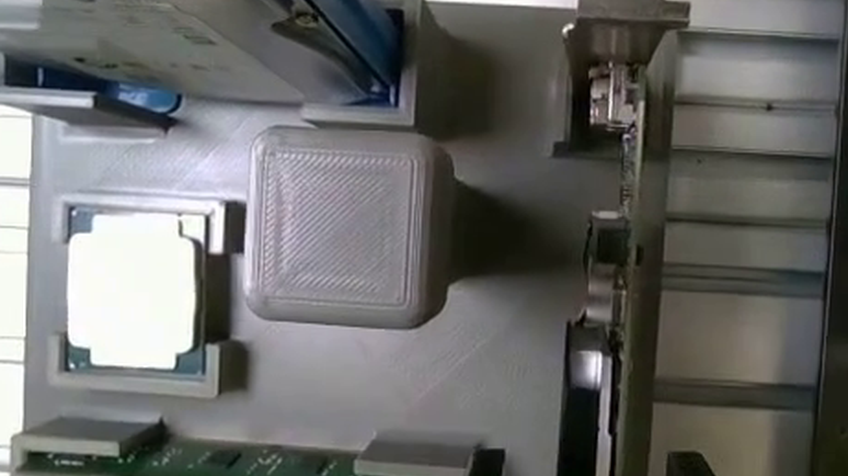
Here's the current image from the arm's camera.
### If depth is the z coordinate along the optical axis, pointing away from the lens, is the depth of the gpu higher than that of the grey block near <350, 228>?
yes

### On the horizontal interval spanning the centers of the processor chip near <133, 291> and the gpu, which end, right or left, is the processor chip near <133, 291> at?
left

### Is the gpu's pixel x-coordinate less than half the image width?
no

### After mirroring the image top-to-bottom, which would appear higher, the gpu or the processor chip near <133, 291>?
the gpu

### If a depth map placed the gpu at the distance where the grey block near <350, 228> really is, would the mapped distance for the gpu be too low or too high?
too low

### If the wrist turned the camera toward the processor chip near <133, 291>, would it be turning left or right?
left

